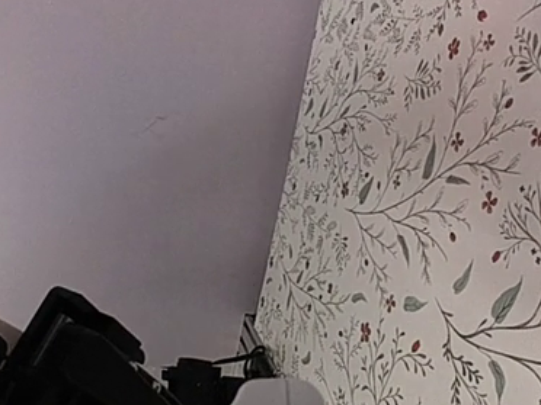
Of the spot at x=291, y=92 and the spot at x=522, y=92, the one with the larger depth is the spot at x=291, y=92.
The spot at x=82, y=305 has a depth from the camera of 0.182 m.
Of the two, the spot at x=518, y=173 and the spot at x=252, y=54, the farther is the spot at x=252, y=54.
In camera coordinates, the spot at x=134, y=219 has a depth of 0.759 m.
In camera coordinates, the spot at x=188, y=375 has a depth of 0.557 m.
